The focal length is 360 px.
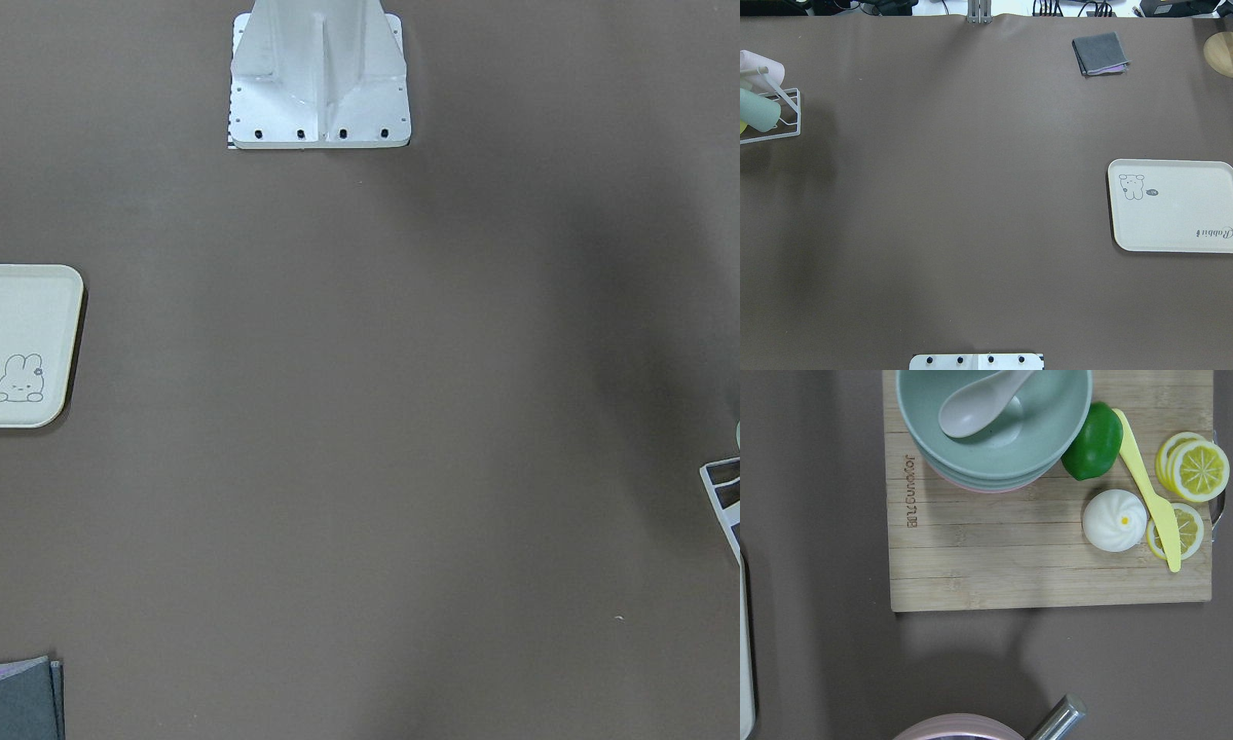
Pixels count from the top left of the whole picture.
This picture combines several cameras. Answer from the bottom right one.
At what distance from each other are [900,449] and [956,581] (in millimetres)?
140

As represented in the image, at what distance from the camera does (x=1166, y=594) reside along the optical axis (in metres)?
0.37

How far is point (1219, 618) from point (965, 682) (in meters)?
0.28

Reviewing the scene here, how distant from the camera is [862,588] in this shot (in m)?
0.37

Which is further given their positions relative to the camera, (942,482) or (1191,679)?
(1191,679)

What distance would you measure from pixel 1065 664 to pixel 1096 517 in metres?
0.16

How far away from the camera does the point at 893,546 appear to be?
0.35 meters

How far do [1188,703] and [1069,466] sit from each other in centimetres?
29.2

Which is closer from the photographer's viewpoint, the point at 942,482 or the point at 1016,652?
the point at 942,482

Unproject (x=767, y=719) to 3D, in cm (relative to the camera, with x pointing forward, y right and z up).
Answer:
(37.0, -23.0, -17.3)

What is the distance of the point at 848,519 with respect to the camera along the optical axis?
36.3 cm

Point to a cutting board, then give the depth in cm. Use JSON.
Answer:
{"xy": [1048, 563], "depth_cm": 35.9}

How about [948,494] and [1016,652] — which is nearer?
[948,494]

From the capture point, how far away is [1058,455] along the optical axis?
0.24 metres

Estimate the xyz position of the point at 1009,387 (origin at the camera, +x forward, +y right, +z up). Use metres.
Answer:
(0.271, 0.017, 0.126)

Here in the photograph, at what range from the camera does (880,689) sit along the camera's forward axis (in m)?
0.37

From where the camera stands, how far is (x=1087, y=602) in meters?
0.36

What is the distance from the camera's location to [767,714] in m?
0.37
